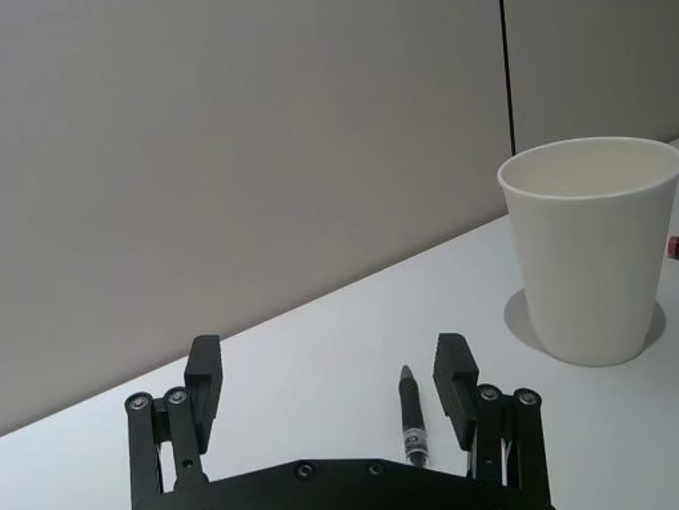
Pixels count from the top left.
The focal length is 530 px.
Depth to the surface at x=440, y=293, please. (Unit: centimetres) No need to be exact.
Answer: approximately 41 centimetres
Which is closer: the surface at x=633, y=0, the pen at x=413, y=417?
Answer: the pen at x=413, y=417
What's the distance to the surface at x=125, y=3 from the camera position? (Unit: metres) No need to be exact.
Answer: approximately 0.31 metres
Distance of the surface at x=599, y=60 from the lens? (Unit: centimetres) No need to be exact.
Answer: approximately 50 centimetres
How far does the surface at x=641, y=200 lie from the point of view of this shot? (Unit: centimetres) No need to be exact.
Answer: approximately 25 centimetres
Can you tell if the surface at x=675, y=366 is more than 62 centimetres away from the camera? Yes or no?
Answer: no
